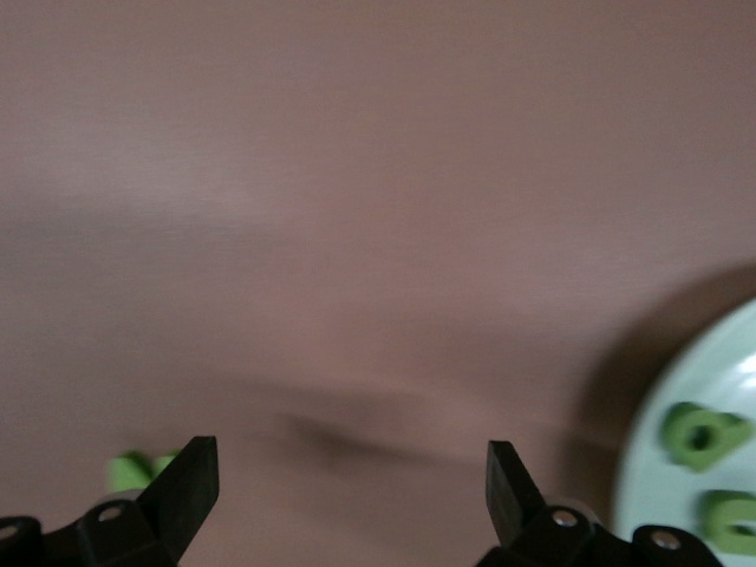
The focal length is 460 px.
the green scrap at pixel (139, 470) gripper-relative location (m; count right and down and forward as positive) = (-0.093, +0.019, +0.029)
